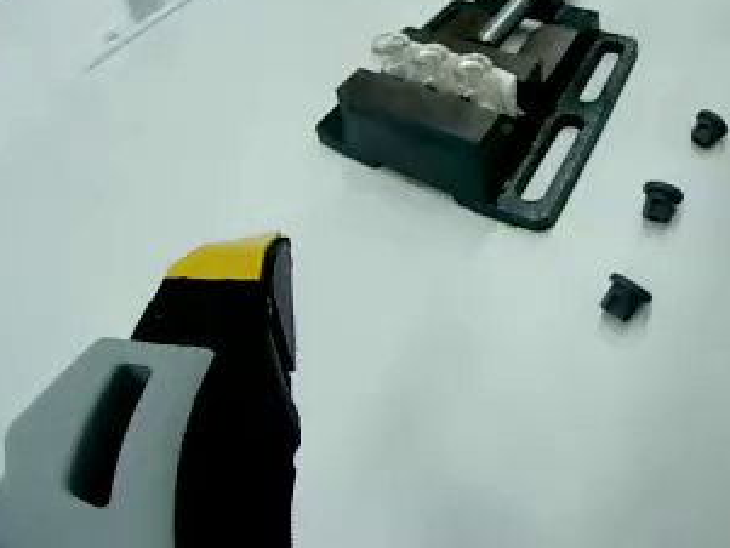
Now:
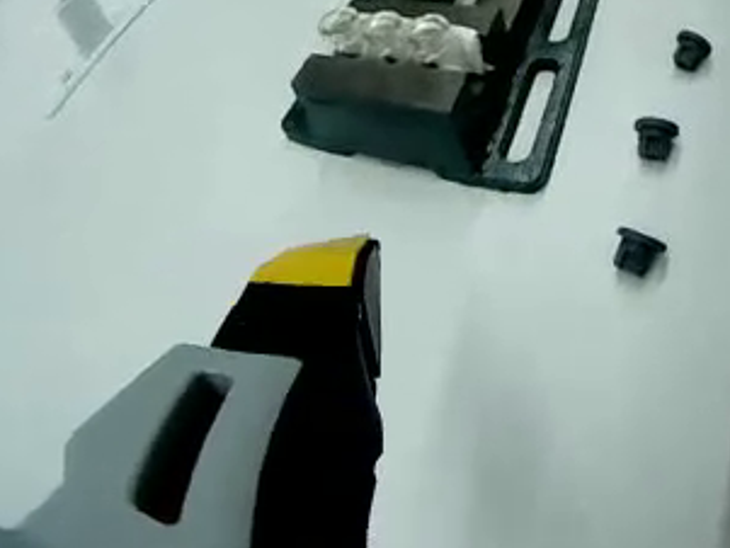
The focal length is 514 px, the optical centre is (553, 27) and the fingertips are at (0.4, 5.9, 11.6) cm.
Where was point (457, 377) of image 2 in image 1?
[437, 381]
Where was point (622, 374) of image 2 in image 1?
[591, 405]
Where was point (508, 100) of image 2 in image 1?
[532, 145]
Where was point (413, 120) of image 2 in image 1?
[442, 145]
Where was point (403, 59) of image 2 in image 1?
[444, 89]
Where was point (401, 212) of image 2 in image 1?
[412, 226]
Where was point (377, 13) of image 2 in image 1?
[427, 44]
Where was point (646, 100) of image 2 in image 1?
[658, 166]
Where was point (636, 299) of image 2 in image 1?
[618, 340]
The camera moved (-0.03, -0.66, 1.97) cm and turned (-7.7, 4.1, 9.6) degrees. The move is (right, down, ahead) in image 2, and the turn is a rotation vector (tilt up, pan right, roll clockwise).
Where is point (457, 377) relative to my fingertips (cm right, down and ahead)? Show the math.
Match in image 1: (437, 381)
Lens distortion: too large to triangulate
Estimated depth: about 14.7 cm
Right of the camera: about -3.4 cm
Down from the camera: about 12.2 cm
Offset = (right, down, depth) - fingertips = (-3.4, 12.2, 14.7) - (0.4, 5.9, 11.6) = (-3.8, 6.3, 3.1) cm
Would closing now pinch that exact spot? no
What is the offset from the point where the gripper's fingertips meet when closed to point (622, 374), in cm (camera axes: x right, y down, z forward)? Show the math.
Match in image 1: (591, 405)
Lens distortion: too large to triangulate
Estimated depth: about 14.4 cm
Right of the camera: about 2.3 cm
Down from the camera: about 11.8 cm
Offset = (right, down, depth) - fingertips = (2.3, 11.8, 14.4) - (0.4, 5.9, 11.6) = (1.9, 5.9, 2.8) cm
Would closing now pinch that exact spot? no
